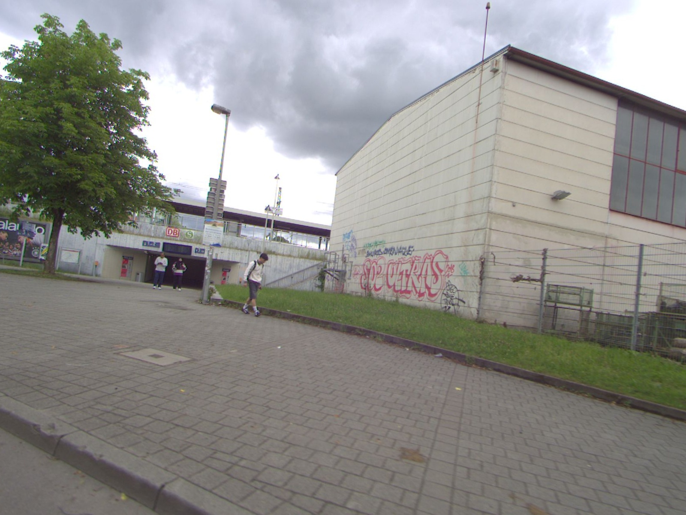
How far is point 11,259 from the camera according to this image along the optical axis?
30.7 metres

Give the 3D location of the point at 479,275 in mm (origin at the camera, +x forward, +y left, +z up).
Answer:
(13711, -4475, -557)

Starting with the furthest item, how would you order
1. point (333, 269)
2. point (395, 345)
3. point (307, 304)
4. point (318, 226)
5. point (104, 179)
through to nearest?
point (318, 226) → point (333, 269) → point (104, 179) → point (307, 304) → point (395, 345)

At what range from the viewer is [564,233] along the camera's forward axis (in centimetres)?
1460

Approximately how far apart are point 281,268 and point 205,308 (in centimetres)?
2416

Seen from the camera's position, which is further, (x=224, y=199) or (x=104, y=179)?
(x=104, y=179)

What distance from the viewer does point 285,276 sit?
119ft

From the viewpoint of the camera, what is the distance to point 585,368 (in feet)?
21.5

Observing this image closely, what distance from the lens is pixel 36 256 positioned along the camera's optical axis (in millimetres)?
31146

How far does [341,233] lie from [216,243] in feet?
51.7

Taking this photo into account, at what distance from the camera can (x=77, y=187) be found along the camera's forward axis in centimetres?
1689

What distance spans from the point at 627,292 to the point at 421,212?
26.9ft

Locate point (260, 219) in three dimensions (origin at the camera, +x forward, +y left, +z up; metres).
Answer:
(50.21, 9.65, 4.31)

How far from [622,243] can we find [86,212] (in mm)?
21627

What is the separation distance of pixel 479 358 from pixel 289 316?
5397 mm

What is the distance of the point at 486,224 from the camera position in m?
13.7

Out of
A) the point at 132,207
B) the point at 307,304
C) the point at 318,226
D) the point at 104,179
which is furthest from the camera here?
the point at 318,226

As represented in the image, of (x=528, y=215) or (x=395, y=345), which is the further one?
(x=528, y=215)

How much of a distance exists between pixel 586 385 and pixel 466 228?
9.17 m

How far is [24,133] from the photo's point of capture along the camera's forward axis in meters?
15.3

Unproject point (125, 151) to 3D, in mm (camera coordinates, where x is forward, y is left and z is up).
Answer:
(19376, 9790, 4594)

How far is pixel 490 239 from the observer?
13676 millimetres
